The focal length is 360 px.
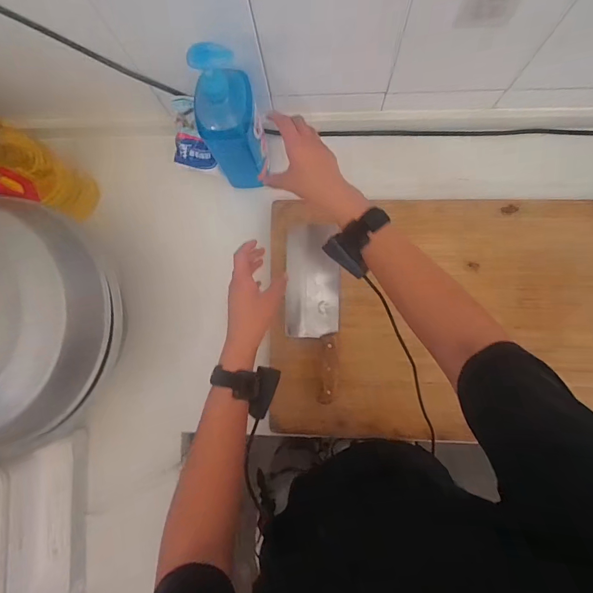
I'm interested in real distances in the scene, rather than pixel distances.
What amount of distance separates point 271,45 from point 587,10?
639mm

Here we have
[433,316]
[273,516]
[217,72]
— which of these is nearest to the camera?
[433,316]

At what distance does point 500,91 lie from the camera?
0.609 meters

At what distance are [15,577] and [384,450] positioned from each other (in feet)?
2.114

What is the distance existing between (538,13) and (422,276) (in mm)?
375

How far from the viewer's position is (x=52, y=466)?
2.087 feet

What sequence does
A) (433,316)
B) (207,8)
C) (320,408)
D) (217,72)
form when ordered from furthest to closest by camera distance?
1. (320,408)
2. (207,8)
3. (217,72)
4. (433,316)

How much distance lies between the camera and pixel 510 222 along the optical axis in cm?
65.6

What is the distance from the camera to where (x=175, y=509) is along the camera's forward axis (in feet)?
1.296

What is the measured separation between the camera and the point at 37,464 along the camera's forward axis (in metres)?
0.627

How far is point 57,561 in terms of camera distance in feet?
2.056

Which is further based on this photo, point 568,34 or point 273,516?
point 568,34

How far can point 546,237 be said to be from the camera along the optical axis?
718 millimetres

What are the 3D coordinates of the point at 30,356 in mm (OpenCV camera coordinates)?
(-346, 78, 469)

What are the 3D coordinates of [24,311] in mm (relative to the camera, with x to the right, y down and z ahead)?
(-351, 20, 467)

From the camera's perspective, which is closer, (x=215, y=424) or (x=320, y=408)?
(x=215, y=424)

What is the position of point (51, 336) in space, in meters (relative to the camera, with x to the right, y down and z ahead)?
(-0.319, 0.052, 0.471)

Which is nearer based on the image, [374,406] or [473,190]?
[374,406]

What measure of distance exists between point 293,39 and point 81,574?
0.976 m

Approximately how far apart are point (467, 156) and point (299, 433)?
2.599ft

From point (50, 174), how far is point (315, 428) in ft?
2.110

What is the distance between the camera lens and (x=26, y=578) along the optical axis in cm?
60.0

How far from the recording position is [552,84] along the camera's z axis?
2.572 ft
